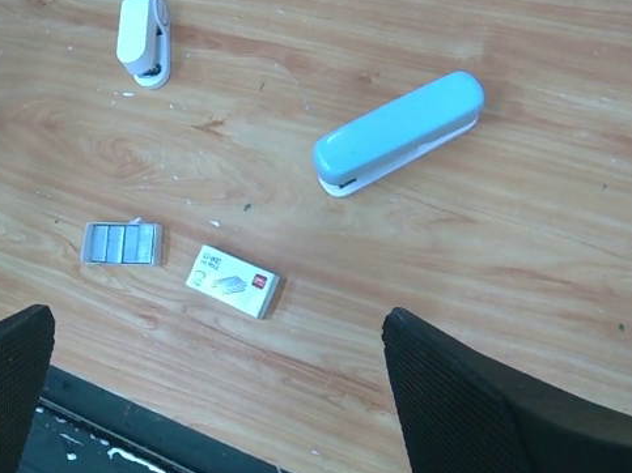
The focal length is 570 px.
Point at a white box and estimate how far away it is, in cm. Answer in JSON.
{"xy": [225, 277], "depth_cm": 37.0}
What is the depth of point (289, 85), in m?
0.393
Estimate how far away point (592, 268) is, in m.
0.325
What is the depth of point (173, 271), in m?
0.400
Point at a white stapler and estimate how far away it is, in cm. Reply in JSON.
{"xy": [144, 16], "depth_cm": 39.5}
